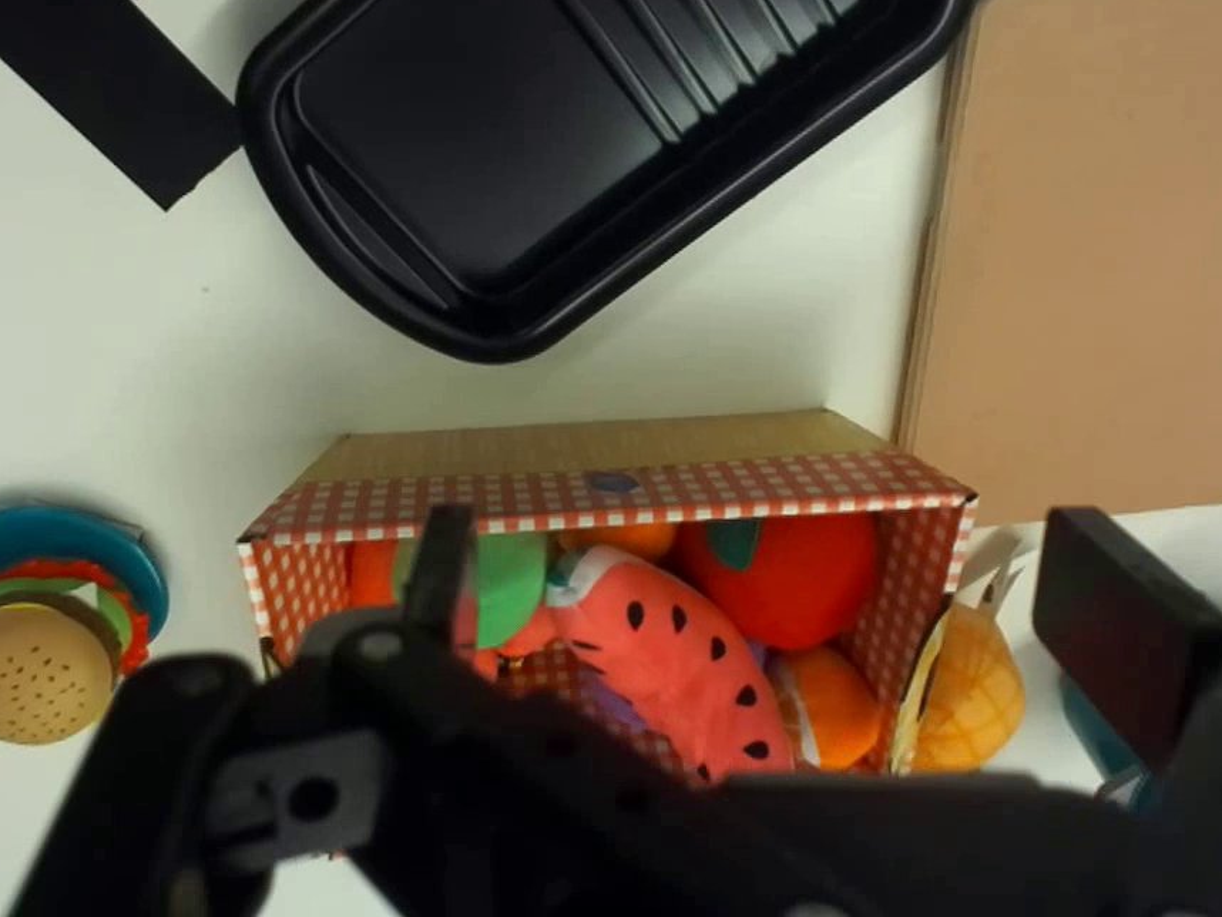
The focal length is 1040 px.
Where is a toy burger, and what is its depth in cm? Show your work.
Position in the image: (32, 672)
Endpoints: (48, 506), (63, 739)
Size in the image = sqrt((63 - 48)**2 + (739 - 506)**2) = 233 px
True size ~ 10.1 cm
Distance = focal length * true size / size in the image = 1040 * 10.1 / 233 = 45.1 cm
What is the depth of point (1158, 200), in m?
0.432
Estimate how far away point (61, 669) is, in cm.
44.1
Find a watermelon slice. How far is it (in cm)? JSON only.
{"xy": [682, 662], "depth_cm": 40.2}
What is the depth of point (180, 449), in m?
0.460
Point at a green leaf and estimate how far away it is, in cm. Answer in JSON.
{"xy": [734, 546], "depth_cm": 41.6}
